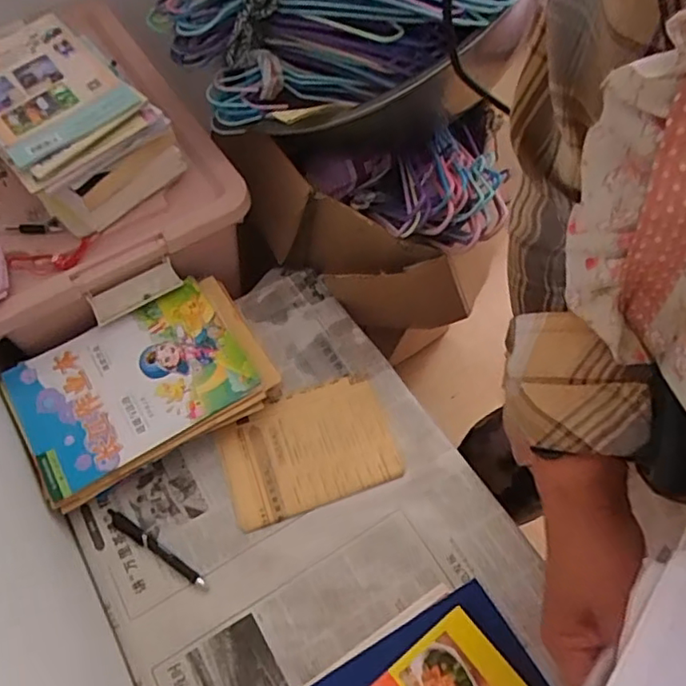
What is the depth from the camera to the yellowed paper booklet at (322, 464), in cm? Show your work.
Opposite edges: (226, 479), (389, 420)
Physical size parallel to the image plane ≈ 20.7 cm
Size in pixels = sqrt((389 - 226)^2 + (479 - 420)^2) = 173 px
Focal length ≈ 590 px
Distance = focal length * physical size / size in pixels = 590 * 20.7 / 173 = 70.6 cm
